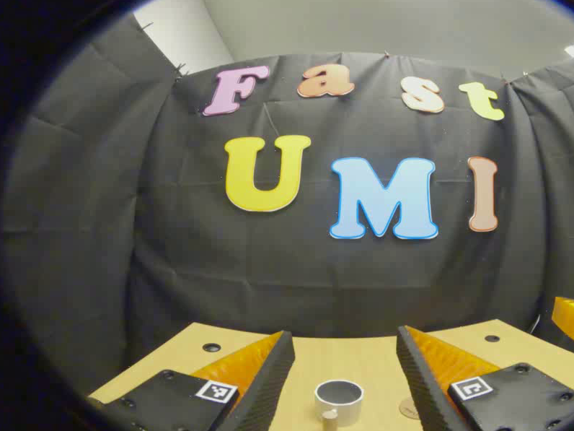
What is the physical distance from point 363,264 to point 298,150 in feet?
1.663

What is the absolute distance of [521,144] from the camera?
0.458m

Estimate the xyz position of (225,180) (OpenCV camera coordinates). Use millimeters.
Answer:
(-240, -152, 856)

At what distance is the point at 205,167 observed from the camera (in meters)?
0.882

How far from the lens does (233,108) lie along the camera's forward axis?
0.879 meters

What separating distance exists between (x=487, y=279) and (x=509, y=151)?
56.4cm

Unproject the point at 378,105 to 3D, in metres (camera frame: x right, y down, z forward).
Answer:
(0.324, -0.488, 0.744)

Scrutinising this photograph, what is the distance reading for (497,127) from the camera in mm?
545

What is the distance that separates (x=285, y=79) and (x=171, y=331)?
1.400 m

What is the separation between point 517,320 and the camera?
1.570ft

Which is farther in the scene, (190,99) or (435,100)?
(190,99)

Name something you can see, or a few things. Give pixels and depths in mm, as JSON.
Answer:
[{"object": "desk", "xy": [375, 355], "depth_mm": 514}]

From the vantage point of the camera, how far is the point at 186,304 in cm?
88.2

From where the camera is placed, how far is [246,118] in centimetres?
85.9

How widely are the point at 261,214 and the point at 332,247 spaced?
28.2 centimetres

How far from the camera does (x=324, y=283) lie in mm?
754

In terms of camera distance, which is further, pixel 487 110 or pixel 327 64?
pixel 327 64
